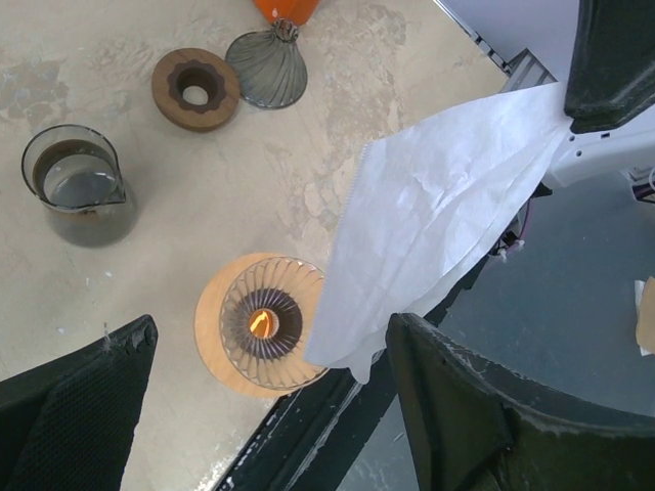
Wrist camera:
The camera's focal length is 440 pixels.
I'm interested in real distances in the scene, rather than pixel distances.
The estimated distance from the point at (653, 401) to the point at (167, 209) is 75.9 centimeters.
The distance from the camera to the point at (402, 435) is 53.3 centimeters.
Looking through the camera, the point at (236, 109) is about 54.2 centimeters away.
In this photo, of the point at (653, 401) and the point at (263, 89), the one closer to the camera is the point at (263, 89).
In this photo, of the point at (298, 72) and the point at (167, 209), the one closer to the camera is the point at (167, 209).
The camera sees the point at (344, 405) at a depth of 51.3 centimeters.
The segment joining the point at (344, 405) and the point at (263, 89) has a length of 39.9 centimeters.
